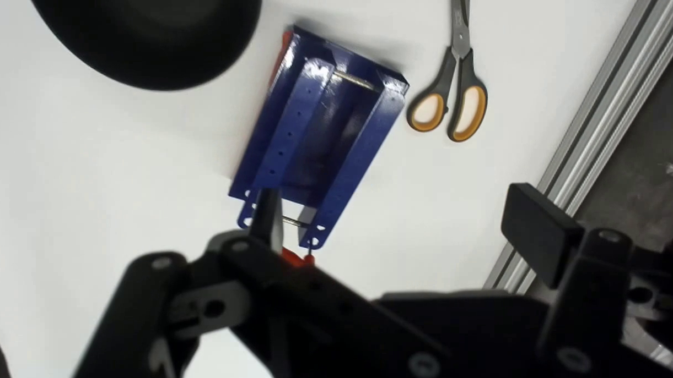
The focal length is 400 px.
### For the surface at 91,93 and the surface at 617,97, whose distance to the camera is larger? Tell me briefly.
It's the surface at 617,97.

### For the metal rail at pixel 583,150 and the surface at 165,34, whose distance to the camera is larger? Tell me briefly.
It's the metal rail at pixel 583,150.

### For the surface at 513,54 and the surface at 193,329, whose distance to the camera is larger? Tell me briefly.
It's the surface at 513,54.

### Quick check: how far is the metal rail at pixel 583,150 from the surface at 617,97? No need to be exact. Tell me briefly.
They're about 76 mm apart.

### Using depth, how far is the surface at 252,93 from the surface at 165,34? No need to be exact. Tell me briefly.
The distance is about 96 mm.

